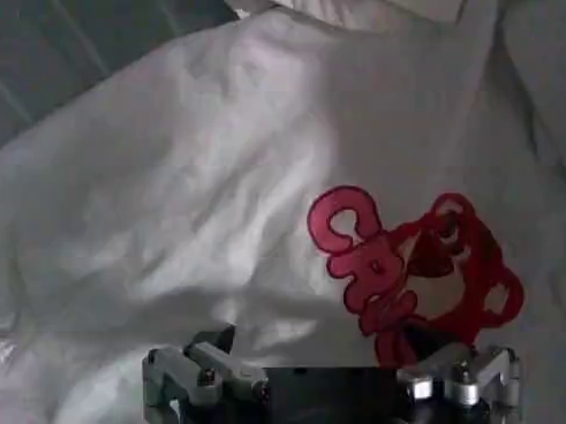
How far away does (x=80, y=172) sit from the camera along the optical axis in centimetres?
40.6

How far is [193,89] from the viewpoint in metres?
0.372

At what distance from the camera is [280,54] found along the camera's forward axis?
36.5 cm

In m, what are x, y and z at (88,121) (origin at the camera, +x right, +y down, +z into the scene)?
(-0.196, -0.091, 0.391)

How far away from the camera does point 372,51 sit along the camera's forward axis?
358 millimetres

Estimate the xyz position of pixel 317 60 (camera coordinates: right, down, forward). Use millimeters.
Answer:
(33, -145, 365)

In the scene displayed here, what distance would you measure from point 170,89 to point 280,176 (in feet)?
0.448

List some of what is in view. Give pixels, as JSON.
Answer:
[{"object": "clothes", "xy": [276, 196]}, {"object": "red printed design", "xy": [413, 271]}]

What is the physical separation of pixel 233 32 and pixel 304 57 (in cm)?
7.1

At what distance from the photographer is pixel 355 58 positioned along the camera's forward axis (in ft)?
1.186

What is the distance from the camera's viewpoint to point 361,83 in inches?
14.32

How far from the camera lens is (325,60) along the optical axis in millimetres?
365

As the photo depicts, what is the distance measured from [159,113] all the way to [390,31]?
0.234m

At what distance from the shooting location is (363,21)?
1.157 ft
